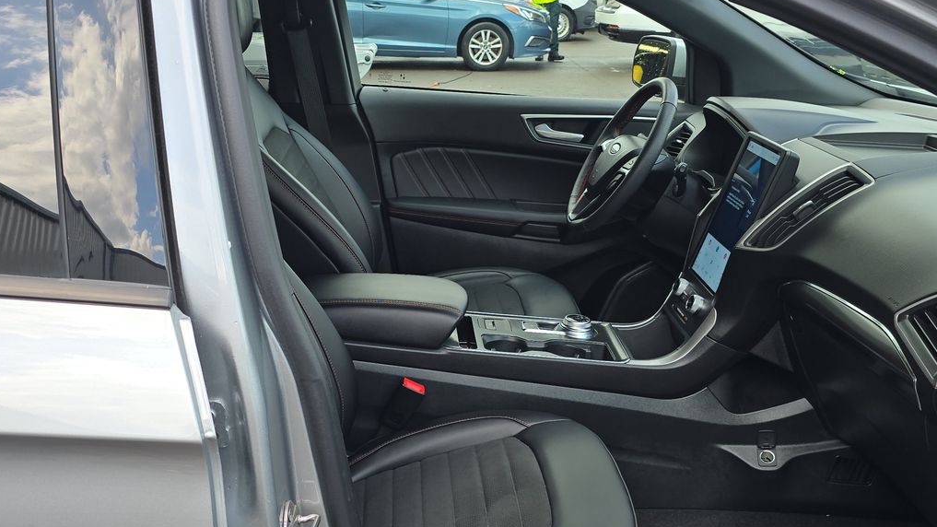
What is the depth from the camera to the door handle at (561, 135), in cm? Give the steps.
Edge pixels: (532, 128), (581, 141)
Physical size across the view ≈ 12.7 cm
Size in the image = sqrt((581 - 532)^2 + (141 - 128)^2) = 51 px
Focal length ≈ 980 px
Distance = focal length * physical size / size in the image = 980 * 12.7 / 51 = 244.0 cm
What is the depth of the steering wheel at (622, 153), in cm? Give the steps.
Edge pixels: (671, 79), (580, 227)
Physical size across the view ≈ 38.2 cm
Size in the image = sqrt((671 - 580)^2 + (227 - 79)^2) = 174 px
Distance = focal length * physical size / size in the image = 980 * 38.2 / 174 = 215.1 cm
